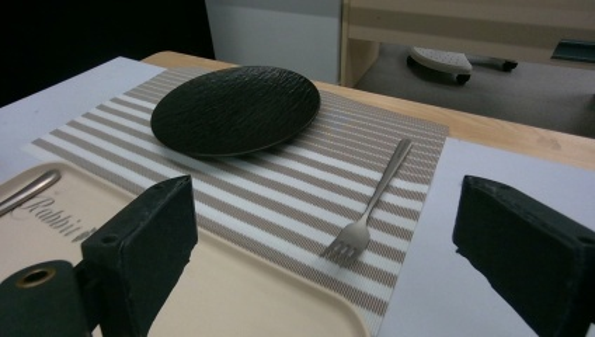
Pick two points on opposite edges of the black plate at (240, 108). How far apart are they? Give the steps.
Real span ≈ 20.3 cm
Opposite edges: (152, 127), (319, 94)
Span in the image = √((319 − 152)² + (127 − 94)²) = 170 px
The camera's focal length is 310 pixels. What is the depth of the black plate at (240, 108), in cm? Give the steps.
Distance = focal length × real span / span in the image = 310 × 20.3 / 170 = 37.0 cm
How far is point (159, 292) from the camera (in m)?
0.072
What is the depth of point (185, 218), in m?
0.085
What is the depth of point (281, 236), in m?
0.257
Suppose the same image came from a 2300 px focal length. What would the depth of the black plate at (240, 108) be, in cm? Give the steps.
Distance = focal length × real span / span in the image = 2300 × 20.3 / 170 = 274.6 cm
